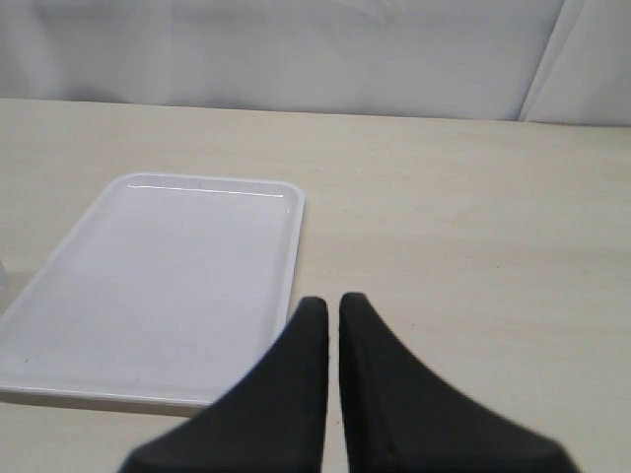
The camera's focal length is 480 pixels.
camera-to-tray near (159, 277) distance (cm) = 39
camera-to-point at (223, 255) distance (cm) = 42
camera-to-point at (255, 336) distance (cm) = 34
